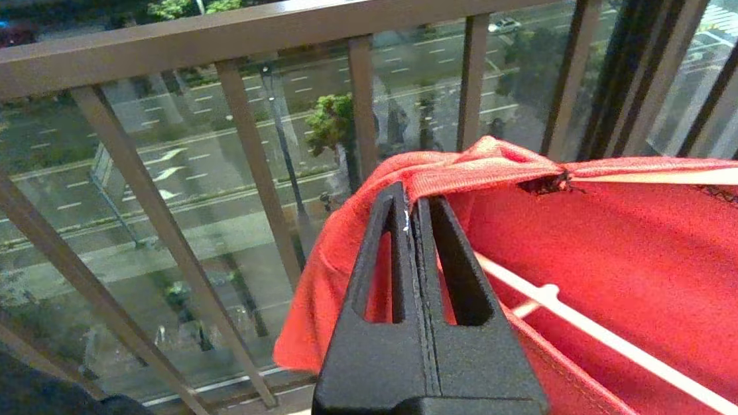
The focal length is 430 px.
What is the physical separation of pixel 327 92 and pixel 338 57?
48 mm

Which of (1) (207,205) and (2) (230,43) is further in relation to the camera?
(1) (207,205)

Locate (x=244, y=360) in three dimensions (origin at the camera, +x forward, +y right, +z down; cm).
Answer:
(80.0, -23.3, 28.7)

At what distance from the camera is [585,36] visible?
0.485 metres

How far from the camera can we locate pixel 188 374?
2.735 feet

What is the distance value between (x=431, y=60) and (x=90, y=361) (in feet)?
2.462

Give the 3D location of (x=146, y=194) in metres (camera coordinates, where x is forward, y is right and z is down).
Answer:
(0.550, -0.285, -0.017)

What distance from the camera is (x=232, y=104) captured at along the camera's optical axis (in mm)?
494

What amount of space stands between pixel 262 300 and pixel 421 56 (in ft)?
1.581

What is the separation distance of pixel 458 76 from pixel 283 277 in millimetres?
418

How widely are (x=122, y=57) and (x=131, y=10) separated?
5.3cm

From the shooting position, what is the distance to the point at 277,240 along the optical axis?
2.158ft

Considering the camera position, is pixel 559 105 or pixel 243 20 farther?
pixel 559 105

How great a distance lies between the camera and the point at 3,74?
366mm

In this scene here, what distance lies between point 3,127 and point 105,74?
0.164 m

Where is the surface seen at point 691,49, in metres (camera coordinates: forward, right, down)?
(0.544, 0.412, -0.202)

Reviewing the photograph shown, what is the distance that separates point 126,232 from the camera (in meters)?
0.589

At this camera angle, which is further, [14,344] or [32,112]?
[14,344]

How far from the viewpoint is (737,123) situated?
26.53 inches

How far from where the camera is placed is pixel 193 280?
2.164 feet

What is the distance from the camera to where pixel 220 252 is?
652 mm
